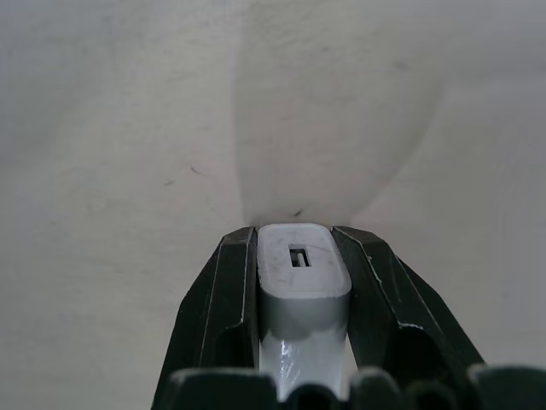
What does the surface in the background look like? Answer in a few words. A plain, pale greyish-white surface
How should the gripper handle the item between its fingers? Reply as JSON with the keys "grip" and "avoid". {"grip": "hold it firmly but gently by its two opposite sides", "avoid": "pushing anything into the slot on its end"}
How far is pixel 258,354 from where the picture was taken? about 0.075 m
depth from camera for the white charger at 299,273 about 0.081 m
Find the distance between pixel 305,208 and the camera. about 0.103 m
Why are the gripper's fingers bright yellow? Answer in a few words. They aren't yellow; they're black.
